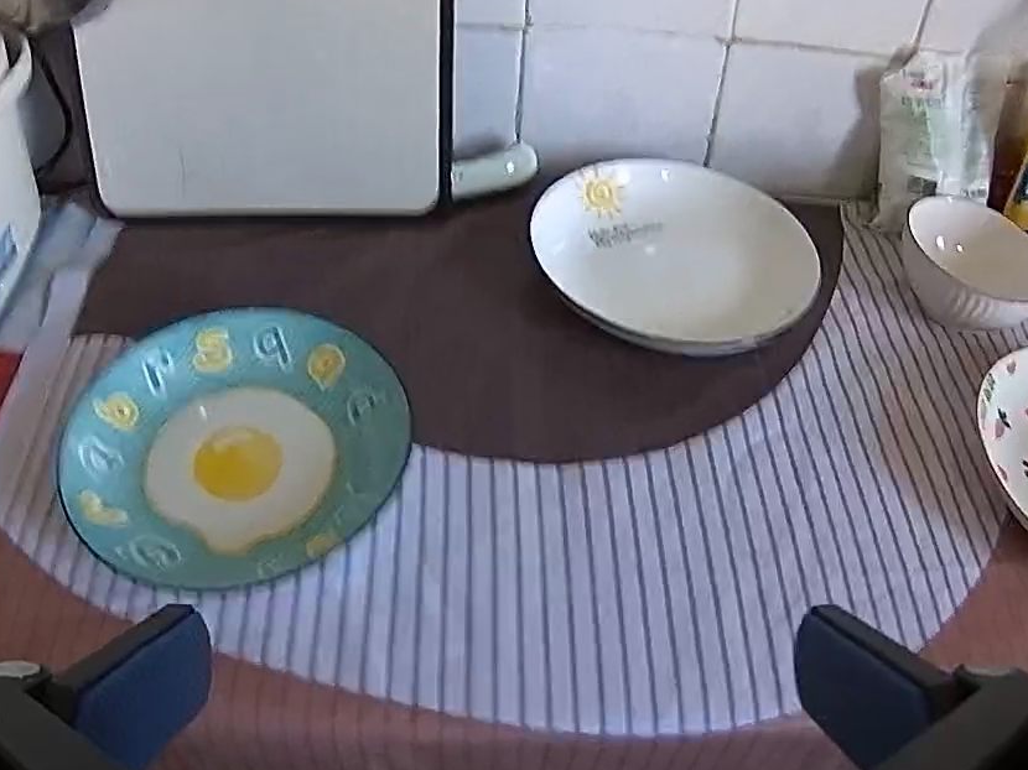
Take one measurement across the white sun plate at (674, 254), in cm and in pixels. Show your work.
Actual span ≈ 20.2 cm
Opposite edges: (533, 208), (814, 306)
Apparent span = sqrt((814 - 533)^2 + (306 - 208)^2) = 298 px
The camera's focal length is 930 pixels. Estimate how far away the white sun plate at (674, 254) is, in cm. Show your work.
Distance = focal length * actual span / apparent span = 930 * 20.2 / 298 = 63.0 cm
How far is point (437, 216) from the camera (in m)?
0.669
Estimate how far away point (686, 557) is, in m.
0.479
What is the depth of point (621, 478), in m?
0.514
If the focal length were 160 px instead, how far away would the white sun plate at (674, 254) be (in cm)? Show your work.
Distance = focal length * actual span / apparent span = 160 * 20.2 / 298 = 10.8 cm
